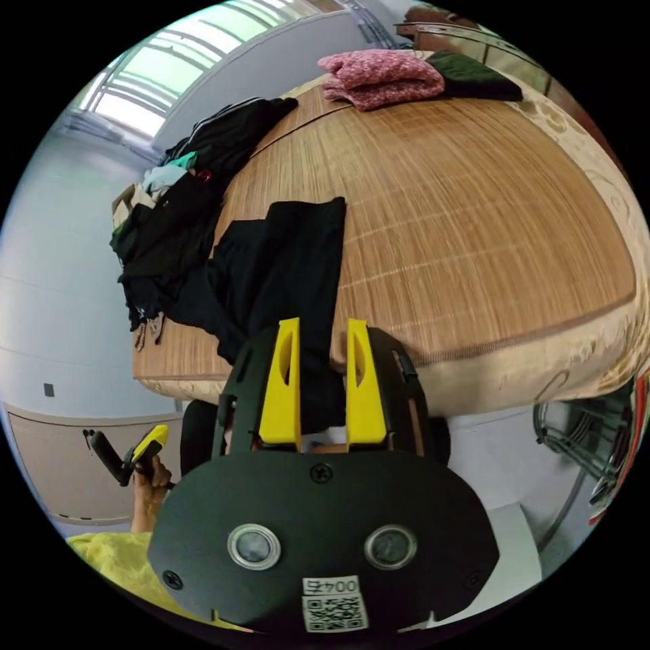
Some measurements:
Prompt: Is the distance from the camera to the spot at pixel 426,345 smaller than the distance from the camera to the spot at pixel 233,342? Reply YES or NO.
Response: YES

Prompt: How far from the camera would you say the spot at pixel 380,230 is? Give it in centimetres.
Response: 28.2 cm

Prompt: What depth would a depth sensor at the camera report for the spot at pixel 325,167? Give it in centimetres.
Response: 36.8 cm

Prompt: I want to know how far the spot at pixel 187,256 is from the camera. Give it in centimetres.
Response: 52.8 cm

